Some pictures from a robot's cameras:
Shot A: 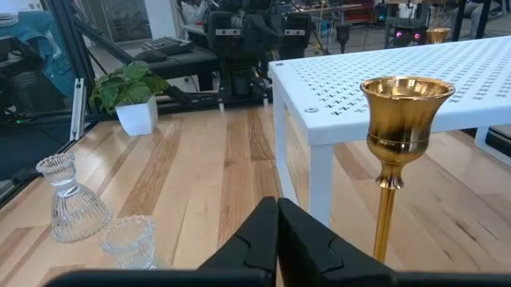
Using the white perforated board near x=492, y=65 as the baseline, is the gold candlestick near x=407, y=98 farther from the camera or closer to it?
Closer
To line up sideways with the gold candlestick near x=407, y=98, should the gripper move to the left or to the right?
Right
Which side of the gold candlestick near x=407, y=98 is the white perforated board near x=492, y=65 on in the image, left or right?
Right
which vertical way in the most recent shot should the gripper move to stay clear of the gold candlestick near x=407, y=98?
Down
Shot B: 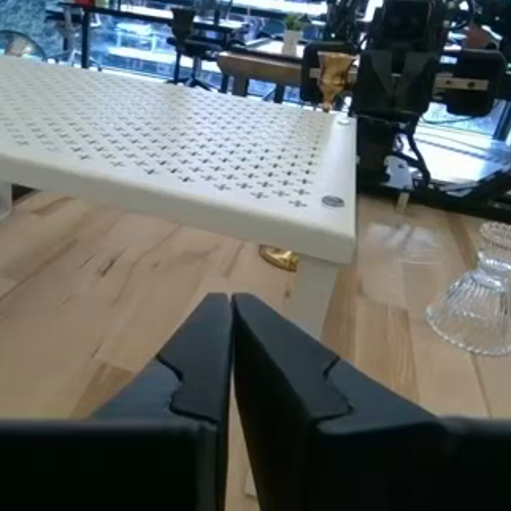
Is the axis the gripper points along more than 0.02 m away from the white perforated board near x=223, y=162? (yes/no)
No
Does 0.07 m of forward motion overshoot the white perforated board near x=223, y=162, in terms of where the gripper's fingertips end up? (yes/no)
No
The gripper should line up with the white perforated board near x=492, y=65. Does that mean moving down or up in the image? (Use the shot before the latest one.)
Up
